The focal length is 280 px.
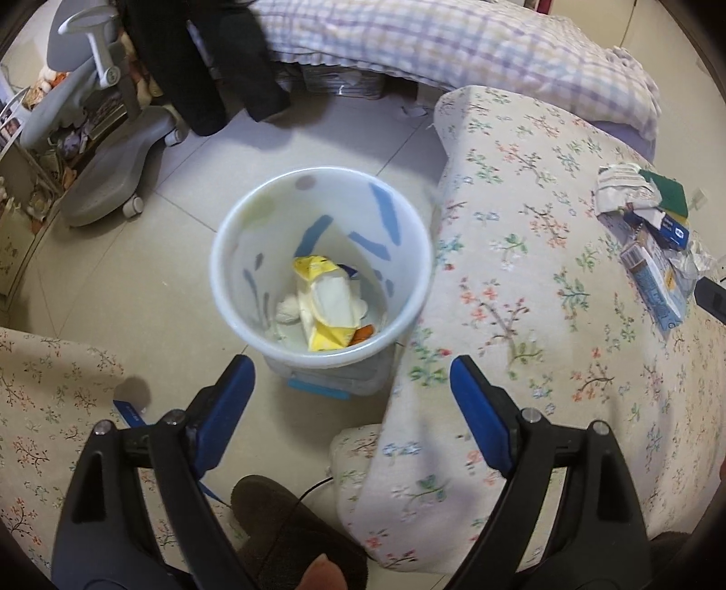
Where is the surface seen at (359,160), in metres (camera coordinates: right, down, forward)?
(0.018, -0.325, 0.671)

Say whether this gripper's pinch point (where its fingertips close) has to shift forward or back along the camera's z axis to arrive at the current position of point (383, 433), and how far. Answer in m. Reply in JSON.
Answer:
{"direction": "forward", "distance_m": 0.038}

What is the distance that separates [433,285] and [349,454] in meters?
0.197

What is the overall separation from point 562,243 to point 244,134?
875mm

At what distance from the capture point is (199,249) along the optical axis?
1.892 feet

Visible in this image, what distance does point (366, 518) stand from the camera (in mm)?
138

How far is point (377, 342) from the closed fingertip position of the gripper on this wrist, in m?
0.064

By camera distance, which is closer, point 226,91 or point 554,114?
point 554,114

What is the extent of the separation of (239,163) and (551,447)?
2.721 ft

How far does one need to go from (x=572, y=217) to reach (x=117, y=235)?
101.2 centimetres

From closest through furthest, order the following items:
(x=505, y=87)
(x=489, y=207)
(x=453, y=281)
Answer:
(x=453, y=281) < (x=489, y=207) < (x=505, y=87)

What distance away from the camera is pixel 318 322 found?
317mm

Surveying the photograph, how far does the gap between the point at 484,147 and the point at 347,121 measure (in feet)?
2.015

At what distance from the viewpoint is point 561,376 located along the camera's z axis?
0.158 meters

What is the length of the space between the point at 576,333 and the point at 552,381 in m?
0.049

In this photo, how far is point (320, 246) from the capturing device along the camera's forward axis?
371 mm

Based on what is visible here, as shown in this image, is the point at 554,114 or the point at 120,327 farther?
the point at 120,327

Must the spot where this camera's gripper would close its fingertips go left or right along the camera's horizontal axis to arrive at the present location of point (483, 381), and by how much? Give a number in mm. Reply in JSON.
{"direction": "right", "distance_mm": 48}

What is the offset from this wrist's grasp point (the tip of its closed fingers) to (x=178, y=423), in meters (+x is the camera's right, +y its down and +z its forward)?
(-0.051, 0.006, -0.067)

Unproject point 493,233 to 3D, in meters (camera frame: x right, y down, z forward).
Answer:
(0.120, -0.045, 0.213)

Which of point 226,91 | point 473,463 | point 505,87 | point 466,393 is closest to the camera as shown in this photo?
point 466,393

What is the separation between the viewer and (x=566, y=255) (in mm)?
198

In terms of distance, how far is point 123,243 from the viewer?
0.595m

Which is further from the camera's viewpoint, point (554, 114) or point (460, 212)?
point (554, 114)

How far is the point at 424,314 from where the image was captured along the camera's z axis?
0.198 metres

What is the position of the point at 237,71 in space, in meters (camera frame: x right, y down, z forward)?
(-0.302, -0.561, 0.524)

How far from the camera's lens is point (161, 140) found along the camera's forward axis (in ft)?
2.503
